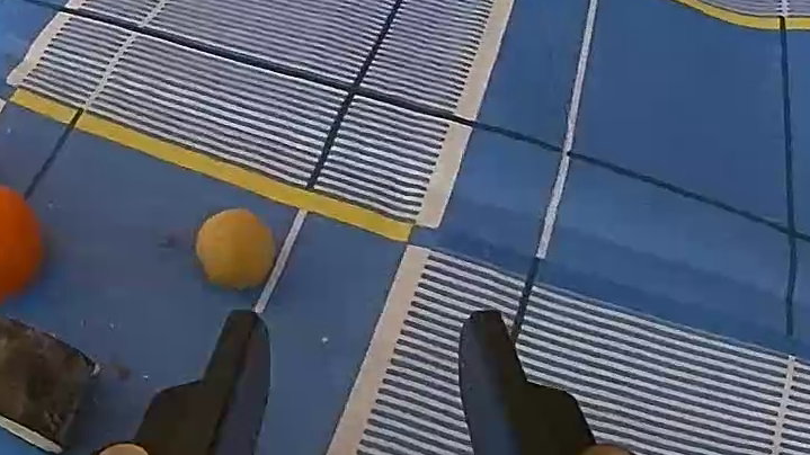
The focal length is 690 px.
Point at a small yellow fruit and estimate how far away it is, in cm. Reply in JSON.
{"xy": [237, 250], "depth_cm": 20.2}
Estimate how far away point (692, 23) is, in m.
0.281
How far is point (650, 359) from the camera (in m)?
0.196
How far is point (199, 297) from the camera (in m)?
0.208
